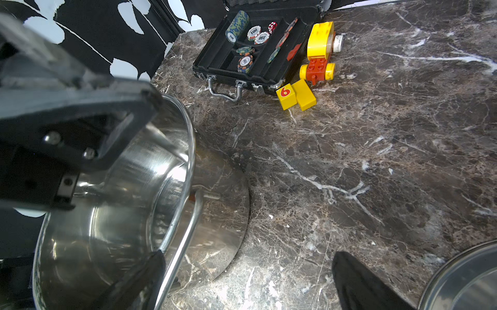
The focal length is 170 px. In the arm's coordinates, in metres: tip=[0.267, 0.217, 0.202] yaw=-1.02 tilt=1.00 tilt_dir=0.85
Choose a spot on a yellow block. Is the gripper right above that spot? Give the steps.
Yellow block: at (306, 99)
Spot straight below the gripper: (302, 256)
Offset right in the image: about 0.043 m
Offset up in the image: about 0.244 m
Image right, in the arm's axes = (cos(yaw), sin(yaw)) = (cos(-1.02), sin(-1.02)) = (0.523, -0.852)
Image up, in the arm's axes = (-sin(yaw), cos(yaw)) = (0.852, 0.523)
Move = offset right * image right + offset up * image up = 0.043 * (0.523, -0.852) + 0.244 * (0.852, 0.523) = (0.230, 0.091) m
Target = tip + move = (0.267, 0.217) + (0.230, 0.091) = (0.497, 0.308) m
Length of the move = sqrt(0.230^2 + 0.091^2) = 0.247 m
Lined up (within 0.02 m)? 0.247 >= 0.02, so no
